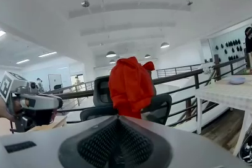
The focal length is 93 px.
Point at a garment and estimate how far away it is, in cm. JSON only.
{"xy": [130, 86], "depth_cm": 30.8}
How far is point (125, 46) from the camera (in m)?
6.03
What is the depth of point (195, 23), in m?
3.64
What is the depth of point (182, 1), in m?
2.83
